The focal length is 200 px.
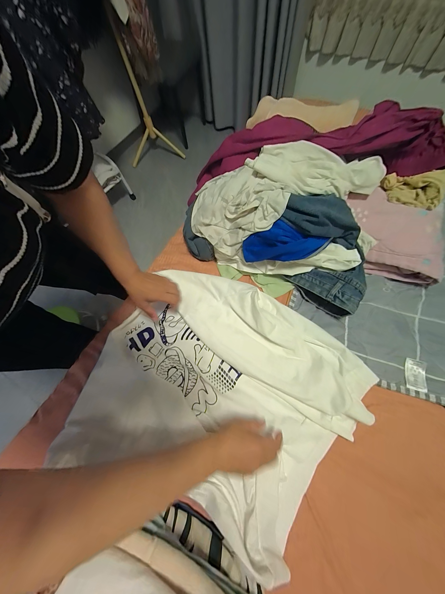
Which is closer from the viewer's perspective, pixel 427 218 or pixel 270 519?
pixel 270 519

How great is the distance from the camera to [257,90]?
1.425m

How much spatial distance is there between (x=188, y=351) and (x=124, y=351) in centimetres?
16.3

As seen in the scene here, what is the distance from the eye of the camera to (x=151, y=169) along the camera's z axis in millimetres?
1712

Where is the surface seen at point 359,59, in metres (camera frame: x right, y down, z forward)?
(0.763, -1.325, 1.094)

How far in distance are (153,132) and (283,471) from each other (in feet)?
7.237

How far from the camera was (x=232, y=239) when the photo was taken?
51.5 centimetres

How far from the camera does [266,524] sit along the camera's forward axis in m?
0.369

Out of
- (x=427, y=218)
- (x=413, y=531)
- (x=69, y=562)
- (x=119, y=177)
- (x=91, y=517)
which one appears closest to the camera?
(x=69, y=562)

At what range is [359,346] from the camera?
486mm

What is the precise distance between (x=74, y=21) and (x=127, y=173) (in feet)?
2.753

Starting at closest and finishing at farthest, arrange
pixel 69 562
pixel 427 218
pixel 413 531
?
pixel 69 562
pixel 413 531
pixel 427 218

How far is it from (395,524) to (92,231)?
31.35 inches

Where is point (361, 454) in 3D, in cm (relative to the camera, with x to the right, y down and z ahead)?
(29.4, 33.4, 41.4)

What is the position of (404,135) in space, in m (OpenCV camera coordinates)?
(0.438, -0.388, 0.472)

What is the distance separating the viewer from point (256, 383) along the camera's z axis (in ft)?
1.565

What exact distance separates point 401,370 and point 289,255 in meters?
0.377

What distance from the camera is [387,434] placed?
0.426 metres

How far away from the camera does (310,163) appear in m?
0.530

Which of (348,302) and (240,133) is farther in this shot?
(240,133)

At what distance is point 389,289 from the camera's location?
0.538 m

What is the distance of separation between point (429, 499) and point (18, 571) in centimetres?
65.1

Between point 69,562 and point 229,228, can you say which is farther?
point 229,228
